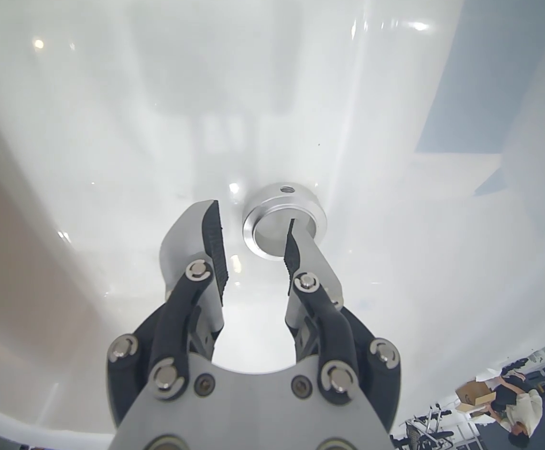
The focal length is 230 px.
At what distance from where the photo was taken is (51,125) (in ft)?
0.31

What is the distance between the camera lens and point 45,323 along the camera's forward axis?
11.8cm

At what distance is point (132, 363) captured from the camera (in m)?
0.06

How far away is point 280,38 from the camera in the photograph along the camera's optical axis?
0.09 meters

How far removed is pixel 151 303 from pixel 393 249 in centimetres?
19.7

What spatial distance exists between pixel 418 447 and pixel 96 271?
554.9 cm

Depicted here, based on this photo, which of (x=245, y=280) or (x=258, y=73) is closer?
(x=258, y=73)

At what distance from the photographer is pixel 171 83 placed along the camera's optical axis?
0.10 m

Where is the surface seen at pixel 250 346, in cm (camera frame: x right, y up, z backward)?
(-2.4, -13.3, -24.7)

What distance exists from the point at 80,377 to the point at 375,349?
17.6cm

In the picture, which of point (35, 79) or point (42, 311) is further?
point (42, 311)

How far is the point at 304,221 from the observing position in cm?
13.6

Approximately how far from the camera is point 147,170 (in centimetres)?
11.5

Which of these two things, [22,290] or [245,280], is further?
[245,280]

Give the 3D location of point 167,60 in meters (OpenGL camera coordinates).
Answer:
(-0.044, 0.069, -0.089)

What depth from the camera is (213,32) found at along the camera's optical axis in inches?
3.42

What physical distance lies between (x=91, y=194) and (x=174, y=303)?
0.302 ft
